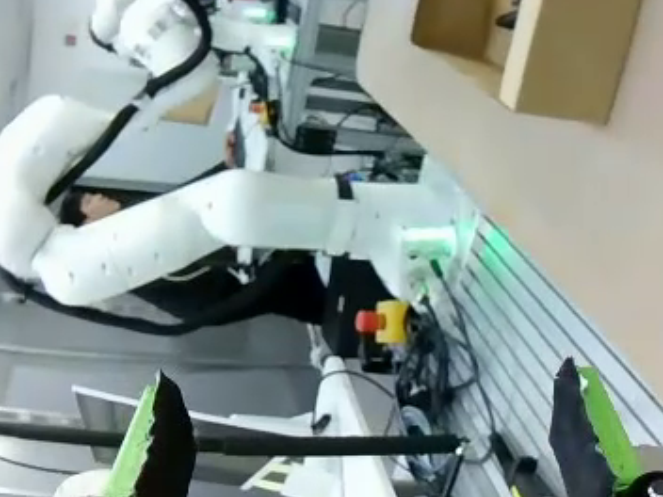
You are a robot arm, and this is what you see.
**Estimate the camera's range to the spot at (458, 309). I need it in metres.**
1.025 meters.

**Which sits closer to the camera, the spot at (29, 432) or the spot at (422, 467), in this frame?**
The spot at (29, 432).

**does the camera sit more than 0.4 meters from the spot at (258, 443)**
Yes.

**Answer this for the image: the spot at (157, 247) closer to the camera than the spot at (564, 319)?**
No.

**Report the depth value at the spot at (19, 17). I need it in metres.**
5.153 meters.

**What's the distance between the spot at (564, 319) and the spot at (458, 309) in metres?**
0.259 meters.

